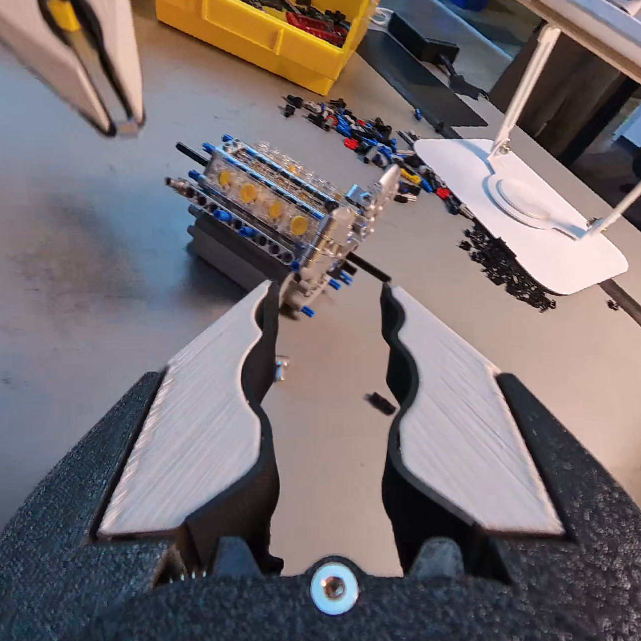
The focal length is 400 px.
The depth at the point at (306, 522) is 0.180 meters.
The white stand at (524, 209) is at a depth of 0.401 meters.
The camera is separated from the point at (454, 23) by 3.861 meters.
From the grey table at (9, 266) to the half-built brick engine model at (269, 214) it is 0.137 meters.
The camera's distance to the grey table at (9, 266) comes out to 0.215 meters.
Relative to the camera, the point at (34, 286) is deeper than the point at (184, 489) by 0.144 meters.
